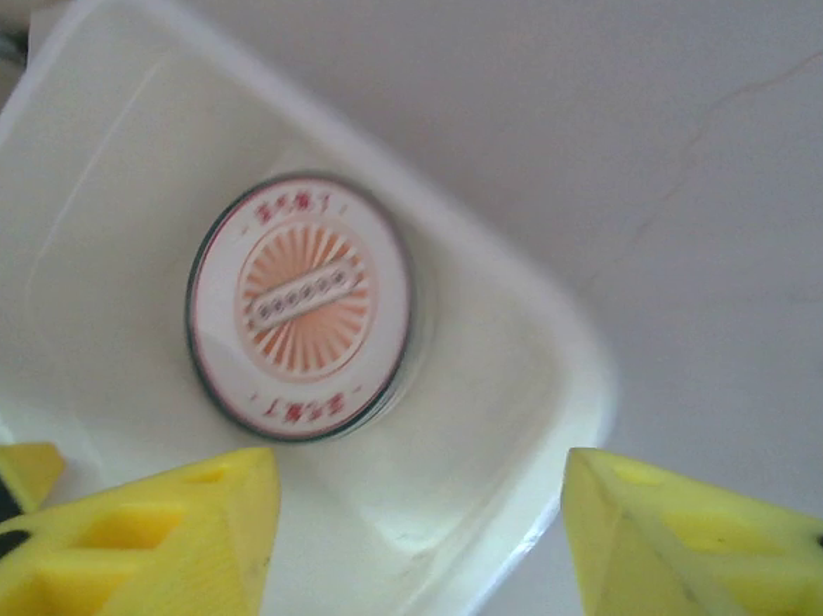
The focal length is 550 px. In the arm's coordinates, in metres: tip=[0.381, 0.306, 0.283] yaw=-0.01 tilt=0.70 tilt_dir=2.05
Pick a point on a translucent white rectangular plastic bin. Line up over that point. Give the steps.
Translucent white rectangular plastic bin: at (141, 121)
Where the gripper would land: (580, 389)
Offset right in the picture ≈ -0.253 m
Offset up in the picture ≈ 0.168 m
Picture right, in the arm's axes = (cos(yaw), sin(yaw)) = (cos(-0.01), sin(-0.01)) = (1.000, -0.010)
Picture up, in the arm's axes = (-sin(yaw), cos(yaw)) = (0.010, 1.000)
Move = offset right × picture right + offset up × picture up = -0.253 × (1.000, -0.010) + 0.168 × (0.010, 1.000) = (-0.251, 0.171) m
New position = tip + move = (0.381, 0.306) + (-0.251, 0.171) = (0.130, 0.477) m
Length of the move = √((-0.251)² + 0.171²) = 0.304 m
Lined up already (within 0.02 m)? 0.304 ≥ 0.02, so no
